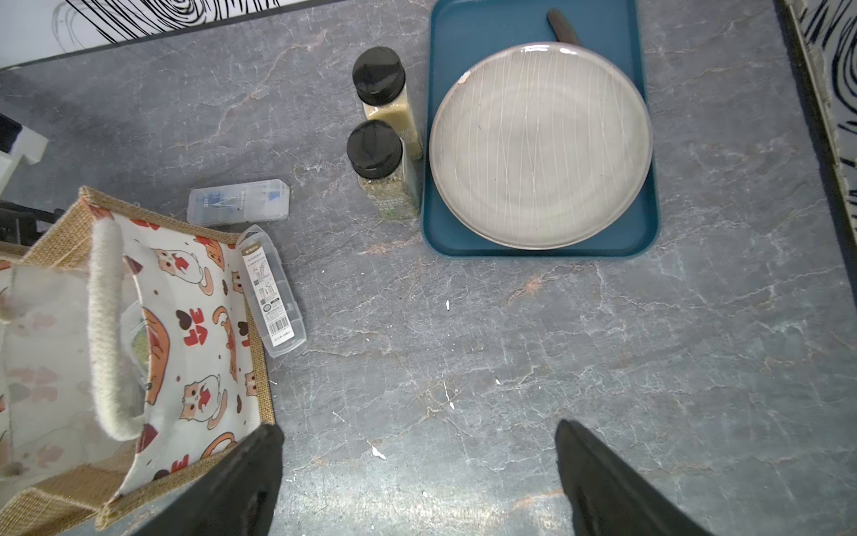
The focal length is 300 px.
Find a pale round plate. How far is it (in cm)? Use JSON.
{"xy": [540, 146], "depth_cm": 30.6}
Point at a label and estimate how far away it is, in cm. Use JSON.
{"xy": [266, 291], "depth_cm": 32.9}
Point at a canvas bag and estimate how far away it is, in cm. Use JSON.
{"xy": [215, 399], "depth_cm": 24.8}
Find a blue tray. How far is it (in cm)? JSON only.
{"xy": [474, 27], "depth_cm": 35.1}
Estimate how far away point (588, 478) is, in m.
0.078
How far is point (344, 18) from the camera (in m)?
0.396
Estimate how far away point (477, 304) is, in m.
0.301
